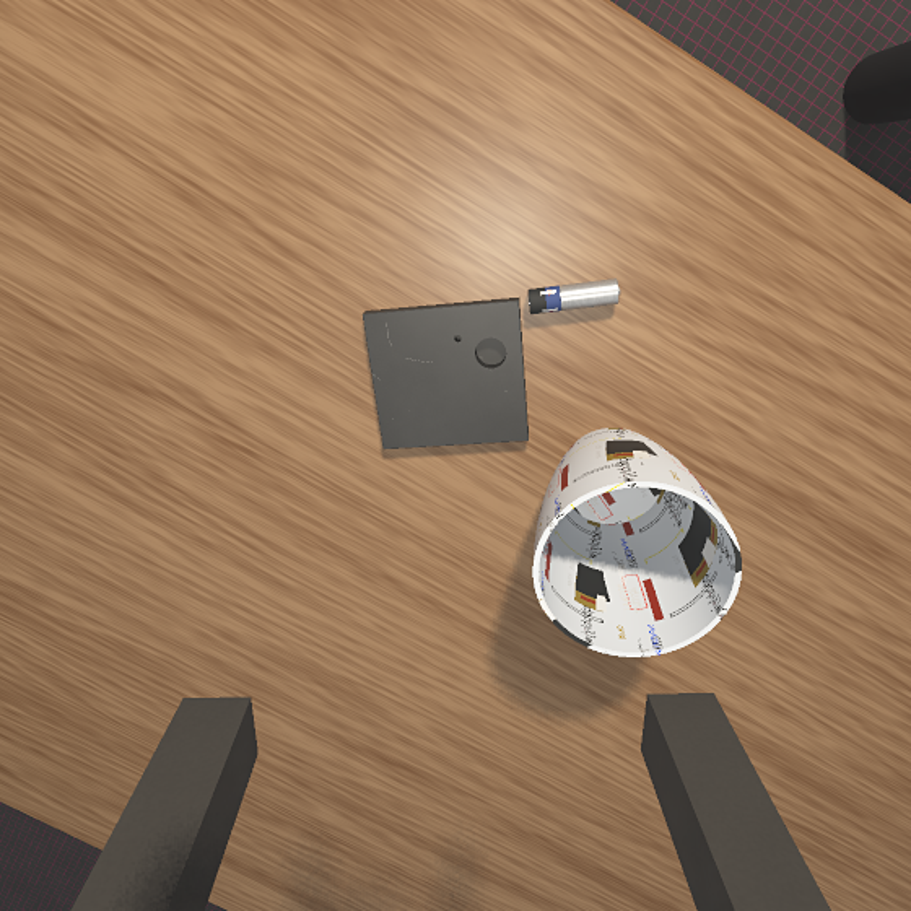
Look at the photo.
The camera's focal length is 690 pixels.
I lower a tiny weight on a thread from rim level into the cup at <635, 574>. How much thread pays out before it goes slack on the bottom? 4.3 inches
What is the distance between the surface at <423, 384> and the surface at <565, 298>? 3.9 inches
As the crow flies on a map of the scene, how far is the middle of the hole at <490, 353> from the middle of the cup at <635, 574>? 4.4 inches
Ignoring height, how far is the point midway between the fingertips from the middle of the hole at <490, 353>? 0.4 inches
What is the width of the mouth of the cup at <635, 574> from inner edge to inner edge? 3.6 inches
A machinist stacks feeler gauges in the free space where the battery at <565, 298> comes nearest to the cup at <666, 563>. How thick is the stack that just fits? 2.9 inches
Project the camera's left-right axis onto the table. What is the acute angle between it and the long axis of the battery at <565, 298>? 8°
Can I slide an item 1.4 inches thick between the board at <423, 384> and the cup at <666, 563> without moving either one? No
